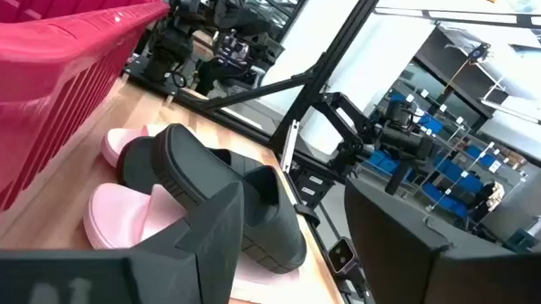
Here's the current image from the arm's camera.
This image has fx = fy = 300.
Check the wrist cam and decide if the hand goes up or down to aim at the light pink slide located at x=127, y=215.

down

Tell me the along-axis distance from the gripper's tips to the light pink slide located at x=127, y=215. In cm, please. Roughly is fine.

16

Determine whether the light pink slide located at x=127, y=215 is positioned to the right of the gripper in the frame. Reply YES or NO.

NO

